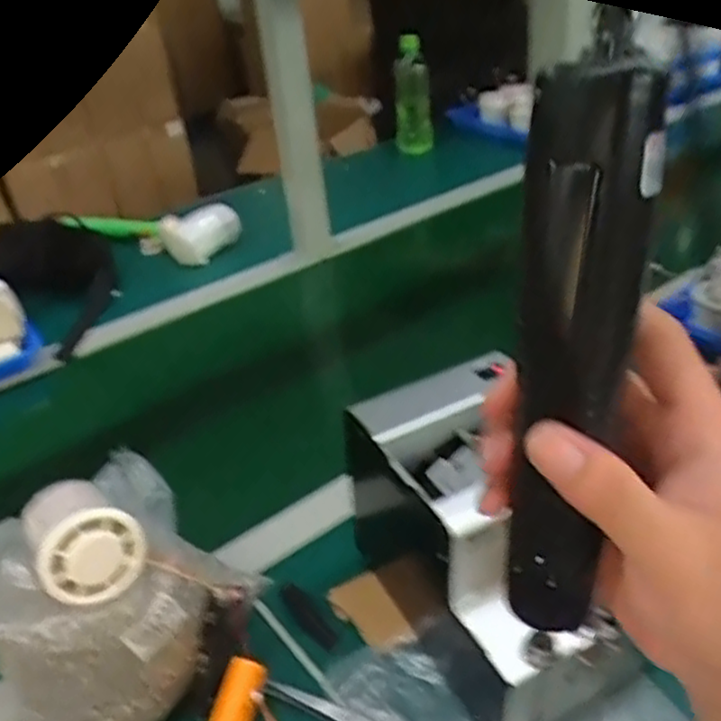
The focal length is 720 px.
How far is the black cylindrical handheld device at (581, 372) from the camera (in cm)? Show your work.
Edge pixels: (603, 64), (567, 629)
Actual size ≈ 18.3 cm
Size in the image = √((603 − 567)² + (629 − 64)²) = 566 px
Distance = focal length × actual size ÷ size in the image = 720 × 18.3 ÷ 566 = 23.3 cm
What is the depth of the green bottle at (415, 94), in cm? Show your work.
Edge pixels: (410, 33), (415, 155)
Actual size ≈ 24.7 cm
Size in the image = √((415 − 410)² + (155 − 33)²) = 122 px
Distance = focal length × actual size ÷ size in the image = 720 × 24.7 ÷ 122 = 145.8 cm
